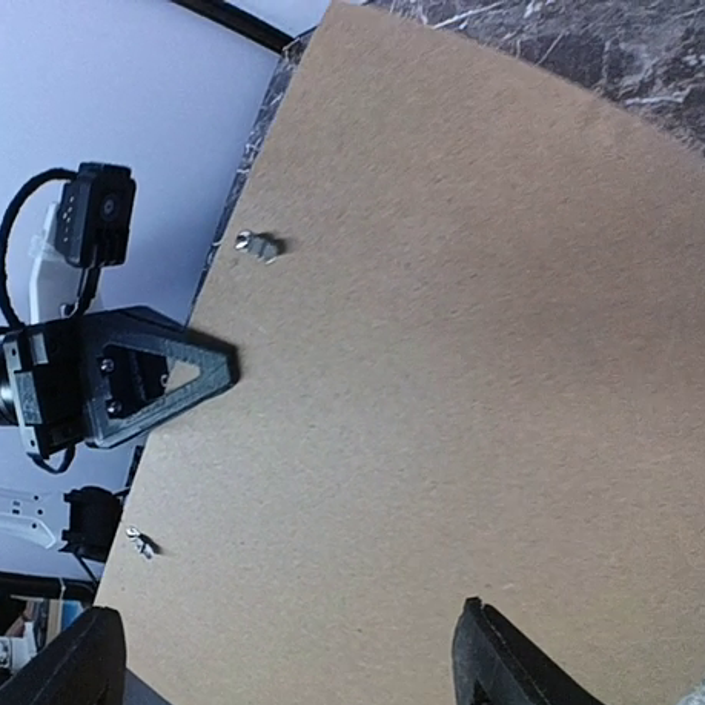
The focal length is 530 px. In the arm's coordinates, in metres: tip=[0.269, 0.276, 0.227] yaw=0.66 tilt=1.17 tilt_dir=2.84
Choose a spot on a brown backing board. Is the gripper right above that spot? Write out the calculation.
Brown backing board: at (513, 392)
Where the gripper would land: (600, 583)
Error right in the image: about -0.004 m
Error up in the image: about 0.076 m
Image right, in the arm's axes = (cos(yaw), sin(yaw)) = (cos(0.66), sin(0.66)) = (0.790, 0.613)
Image up, in the arm's axes = (-sin(yaw), cos(yaw)) = (-0.613, 0.790)
Move = error right * image right + error up * image up = -0.004 * (0.790, 0.613) + 0.076 * (-0.613, 0.790) = (-0.050, 0.058) m
New position = tip + move = (0.269, 0.276) + (-0.050, 0.058) = (0.219, 0.334) m
Length of the move = sqrt((-0.050)^2 + 0.058^2) = 0.077 m
Lined up (within 0.02 m)? 0.077 >= 0.02, so no
